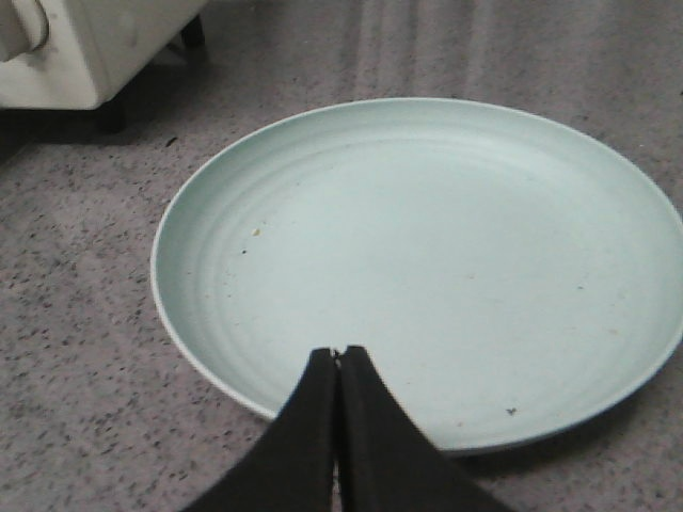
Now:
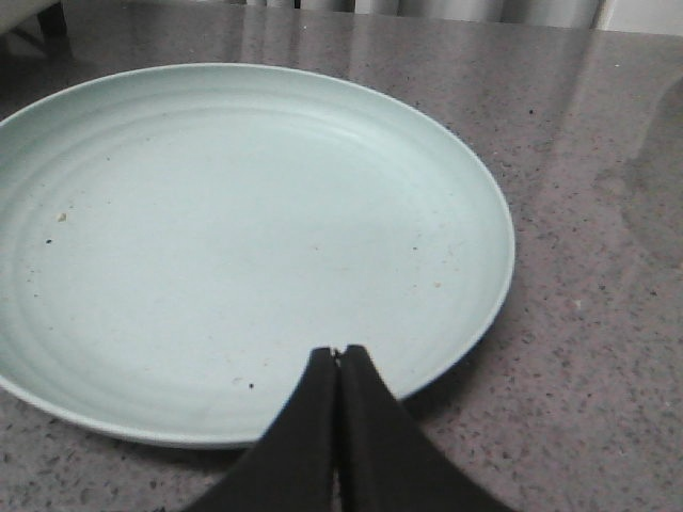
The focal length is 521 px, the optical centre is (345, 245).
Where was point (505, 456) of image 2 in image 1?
[658, 494]
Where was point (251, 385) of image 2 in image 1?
hidden
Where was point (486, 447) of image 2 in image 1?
[637, 484]
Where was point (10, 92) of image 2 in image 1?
[163, 107]
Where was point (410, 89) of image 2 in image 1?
[541, 74]
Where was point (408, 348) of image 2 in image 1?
[551, 374]
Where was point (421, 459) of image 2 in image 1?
on the gripper
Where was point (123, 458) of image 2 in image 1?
hidden
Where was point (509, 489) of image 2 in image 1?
out of view
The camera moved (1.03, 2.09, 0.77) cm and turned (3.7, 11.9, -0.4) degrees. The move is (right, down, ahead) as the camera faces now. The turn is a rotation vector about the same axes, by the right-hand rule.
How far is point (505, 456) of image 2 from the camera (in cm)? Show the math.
In image 1: (658, 494)
Lens distortion: small
Corrected for the turn = (658, 494) rotated by (-3.7, -11.9, 0.4) degrees = (531, 512)
Shift in y = 512 - 456 = 56 px
Pixels from centre = 512 - 245 = 267 px
Depth = (focal length * move down - pixels from centre * move ahead) / shift = (521 * 2.09 - 267 * 0.77) / 56 = (1088.89 - 205.59) / 56 = 883.3 / 56 = 15.8 cm
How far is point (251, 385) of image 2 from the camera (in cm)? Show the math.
In image 1: hidden, so can't triangulate
Depth ≈ 16.3 cm
